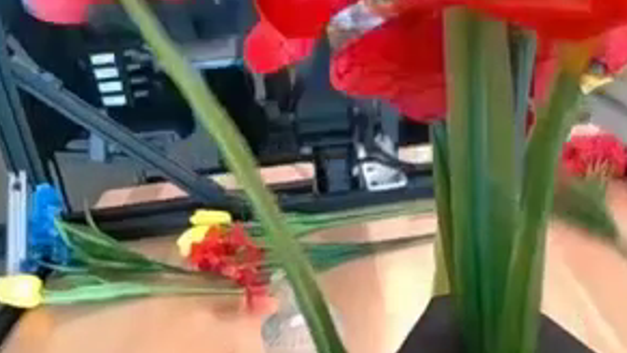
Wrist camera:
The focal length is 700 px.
Can you tell me which is farther away, the spot at x=453, y=349 or the spot at x=339, y=287? Tell me briefly. It's the spot at x=339, y=287.
Guess how far the spot at x=623, y=104 is from the lens. Tell me briefly. Estimated at 376.0 cm.
Identify whichever of the spot at x=516, y=61 and the spot at x=412, y=179 lies farther from the camera. Tell me briefly. That's the spot at x=412, y=179.
